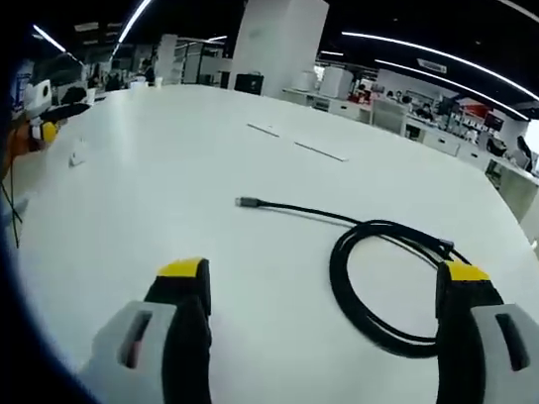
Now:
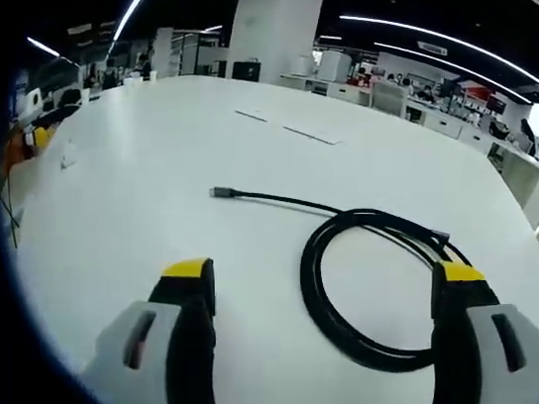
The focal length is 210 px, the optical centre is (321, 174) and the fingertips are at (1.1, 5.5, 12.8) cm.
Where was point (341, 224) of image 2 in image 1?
[360, 233]
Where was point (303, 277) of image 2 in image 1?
[333, 278]
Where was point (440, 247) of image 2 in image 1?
[446, 253]
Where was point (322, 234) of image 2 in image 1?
[346, 241]
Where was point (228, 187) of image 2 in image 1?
[254, 197]
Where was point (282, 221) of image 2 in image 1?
[304, 230]
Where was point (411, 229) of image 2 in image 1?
[422, 238]
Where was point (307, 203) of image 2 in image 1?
[328, 214]
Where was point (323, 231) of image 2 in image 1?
[346, 239]
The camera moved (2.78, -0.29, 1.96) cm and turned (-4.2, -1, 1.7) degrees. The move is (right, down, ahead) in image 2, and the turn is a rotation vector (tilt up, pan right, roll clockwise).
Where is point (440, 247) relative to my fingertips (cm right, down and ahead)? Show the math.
In image 1: (446, 253)
Lens distortion: too large to triangulate
Depth by eye ≈ 18.1 cm
Right of the camera ≈ 12.2 cm
Down from the camera ≈ 7.4 cm
Offset = (right, down, depth) − fingertips = (12.2, 7.4, 18.1) − (1.1, 5.5, 12.8) = (11.1, 1.9, 5.3) cm
Between the fingers? no
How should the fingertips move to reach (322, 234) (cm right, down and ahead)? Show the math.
In image 1: (346, 241)
Lens distortion: small
Corrected for the turn = (346, 241) rotated by (4.2, 1, -1.7) degrees = (351, 224)
Shift in x = 351 − 322 = 29 px
Pixels from centre = 351 − 321 = 30 px
Depth = (focal length × move right − pixels from centre × move ahead) / shift = (210 × 2.78 − 30 × 1.96) / 29 = (583.8 − 58.8) / 29 = 525 / 29 = 18.1 cm
Right of the camera = (x − centre x) × depth / focal length = (322 − 321) × 18.1 / 210 = 0.1 cm
Down from the camera = (y − centre y) × depth / focal length = (234 − 174) × 18.1 / 210 = 5.2 cm
Offset = (right, down, depth) − fingertips = (0.1, 5.2, 18.1) − (1.1, 5.5, 12.8) = (-1.0, -0.3, 5.3) cm
Between the fingers? no
